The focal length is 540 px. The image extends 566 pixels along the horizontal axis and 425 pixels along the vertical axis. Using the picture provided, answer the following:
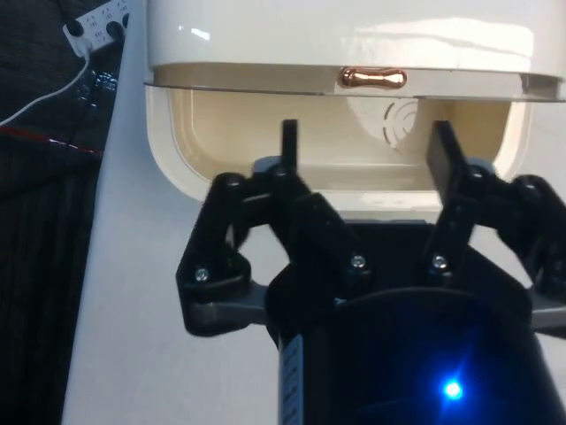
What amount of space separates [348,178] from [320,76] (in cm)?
22.0

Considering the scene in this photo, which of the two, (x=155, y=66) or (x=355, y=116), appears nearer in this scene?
(x=155, y=66)

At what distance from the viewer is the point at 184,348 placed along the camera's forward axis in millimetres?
682

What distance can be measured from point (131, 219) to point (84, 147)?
0.854 metres

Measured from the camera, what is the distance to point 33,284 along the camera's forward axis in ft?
4.499

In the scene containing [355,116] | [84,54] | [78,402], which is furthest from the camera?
[84,54]

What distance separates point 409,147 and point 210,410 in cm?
41.7

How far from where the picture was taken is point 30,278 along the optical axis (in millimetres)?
1368

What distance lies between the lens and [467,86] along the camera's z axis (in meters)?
0.365

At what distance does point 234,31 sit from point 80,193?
108.7cm

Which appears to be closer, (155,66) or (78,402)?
(155,66)

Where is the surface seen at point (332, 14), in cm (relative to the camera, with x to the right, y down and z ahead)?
(3.1, -13.3, 34.7)

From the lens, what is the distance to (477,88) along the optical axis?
366mm

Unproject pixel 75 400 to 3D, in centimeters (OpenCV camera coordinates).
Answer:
(-26.7, 22.8, 69.3)

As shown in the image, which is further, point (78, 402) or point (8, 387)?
point (8, 387)

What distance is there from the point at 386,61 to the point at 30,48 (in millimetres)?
1269

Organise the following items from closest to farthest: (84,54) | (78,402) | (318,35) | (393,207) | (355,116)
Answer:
(318,35) → (393,207) → (355,116) → (78,402) → (84,54)

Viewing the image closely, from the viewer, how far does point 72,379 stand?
0.687 metres

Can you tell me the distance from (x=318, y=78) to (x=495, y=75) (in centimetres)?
11.9

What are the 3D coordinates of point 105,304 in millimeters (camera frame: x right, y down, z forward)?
(-220, 101, 666)

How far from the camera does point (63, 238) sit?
134.9 centimetres

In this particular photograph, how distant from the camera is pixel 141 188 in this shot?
25.08 inches

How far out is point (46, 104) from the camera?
4.535ft
